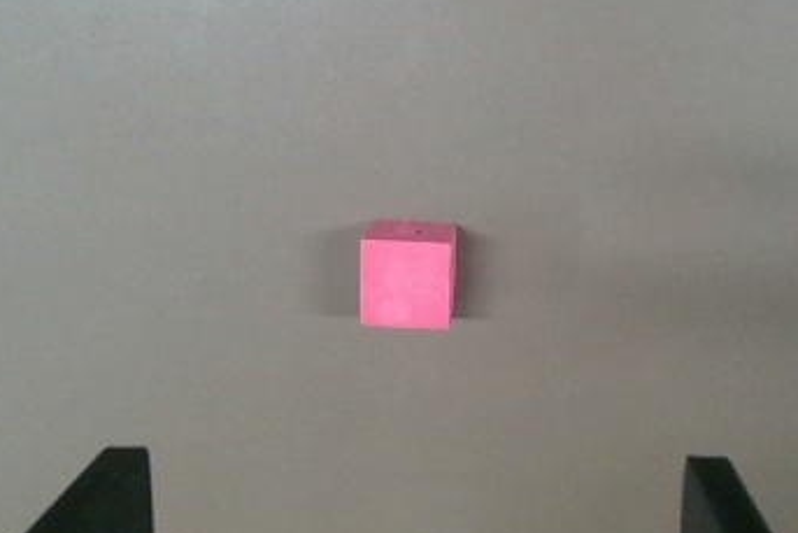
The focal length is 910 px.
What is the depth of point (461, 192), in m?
0.64
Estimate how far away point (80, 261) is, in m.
0.66
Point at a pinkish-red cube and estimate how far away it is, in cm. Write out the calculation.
Position in the image: (408, 259)
Opposite edges: (362, 271), (452, 277)
Size in the image = sqrt((452 - 362)^2 + (277 - 271)^2) = 90 px
Real size: about 6.0 cm
Depth = focal length * real size / size in the image = 910 * 6.0 / 90 = 60.7 cm
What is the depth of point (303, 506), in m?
0.68
